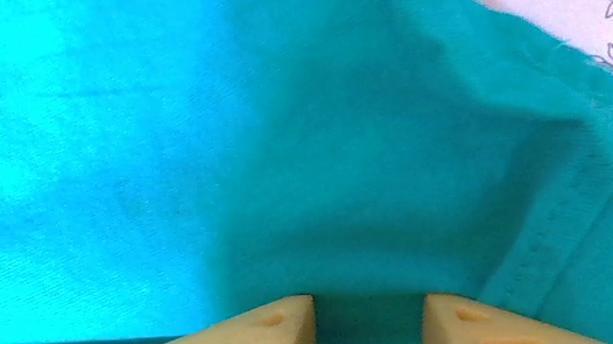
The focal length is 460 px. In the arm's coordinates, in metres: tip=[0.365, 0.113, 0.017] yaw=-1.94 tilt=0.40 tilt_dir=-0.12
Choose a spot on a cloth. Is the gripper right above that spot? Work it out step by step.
Cloth: at (252, 107)
Where the gripper would land: (371, 315)
Offset right in the picture ≈ -0.024 m
Offset up in the picture ≈ 0.043 m
Picture right, in the arm's axes = (cos(yaw), sin(yaw)) = (cos(-1.94), sin(-1.94)) = (-0.361, -0.933)
Picture up, in the arm's axes = (-sin(yaw), cos(yaw)) = (0.933, -0.361)
Move = offset right * picture right + offset up * picture up = -0.024 * (-0.361, -0.933) + 0.043 * (0.933, -0.361) = (0.049, 0.007) m
New position = tip + move = (0.365, 0.113) + (0.049, 0.007) = (0.414, 0.120) m
Length of the move = sqrt(0.049^2 + 0.007^2) = 0.049 m
Lined up (within 0.02 m)? 0.049 >= 0.02, so no
